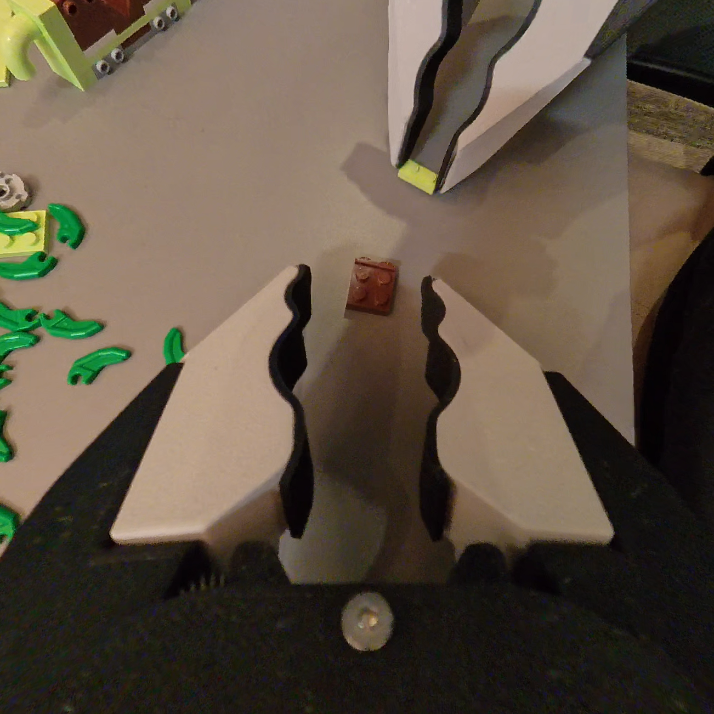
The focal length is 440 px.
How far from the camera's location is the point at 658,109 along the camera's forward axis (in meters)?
1.039

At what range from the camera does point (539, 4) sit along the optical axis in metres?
0.114

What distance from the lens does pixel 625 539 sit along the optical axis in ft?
0.208

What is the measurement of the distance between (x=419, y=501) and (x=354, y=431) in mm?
31

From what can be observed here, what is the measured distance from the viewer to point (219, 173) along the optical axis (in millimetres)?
172

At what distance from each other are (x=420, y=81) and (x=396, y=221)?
5.1 cm

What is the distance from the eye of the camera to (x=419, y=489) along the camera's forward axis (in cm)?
14.9

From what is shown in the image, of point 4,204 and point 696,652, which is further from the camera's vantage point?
point 4,204

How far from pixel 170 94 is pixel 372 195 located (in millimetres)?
94

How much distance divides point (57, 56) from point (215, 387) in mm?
162

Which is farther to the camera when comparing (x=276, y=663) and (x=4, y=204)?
(x=4, y=204)

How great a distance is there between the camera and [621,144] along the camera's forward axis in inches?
7.62

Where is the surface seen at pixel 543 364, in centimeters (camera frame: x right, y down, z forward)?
(7.2, 0.2, 16.6)

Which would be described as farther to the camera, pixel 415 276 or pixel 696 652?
pixel 415 276

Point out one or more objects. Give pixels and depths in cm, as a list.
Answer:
- brown two-by-two plate (372, 287): 16.1 cm
- worktop (248, 147): 17.6 cm

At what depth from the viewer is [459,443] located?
3.06 inches

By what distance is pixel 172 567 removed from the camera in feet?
0.205

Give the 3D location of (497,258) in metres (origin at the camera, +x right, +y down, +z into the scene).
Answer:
(0.058, -0.041, 0.175)
